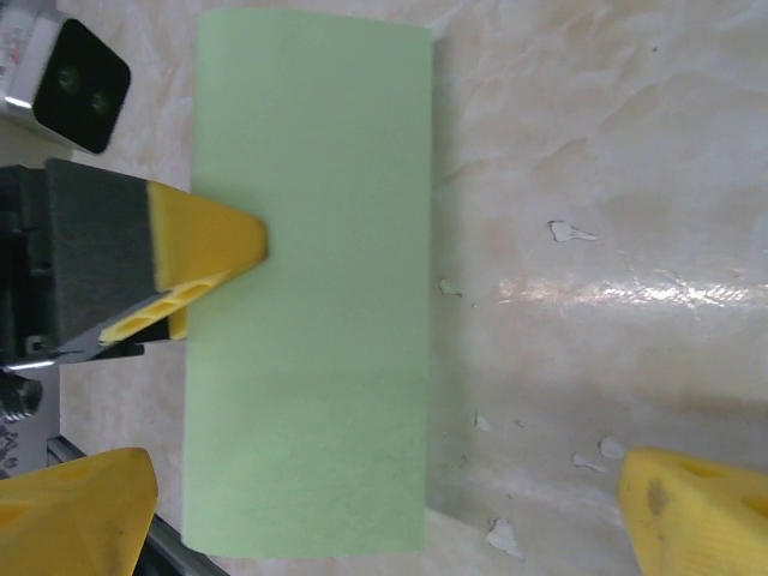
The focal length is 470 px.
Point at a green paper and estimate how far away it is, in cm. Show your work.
Pixel: (307, 351)
Opposite edges: (231, 282), (428, 287)
Size in the image = √((428 − 231)² + (287 − 282)²) = 197 px
Physical size ≈ 7.1 cm
Distance from the camera = focal length × physical size ÷ size in the image = 470 × 7.1 ÷ 197 = 16.9 cm
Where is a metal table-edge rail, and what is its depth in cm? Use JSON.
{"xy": [163, 545], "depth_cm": 38.4}
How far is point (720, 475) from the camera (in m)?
0.076
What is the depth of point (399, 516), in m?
0.167
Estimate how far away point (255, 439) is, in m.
0.165
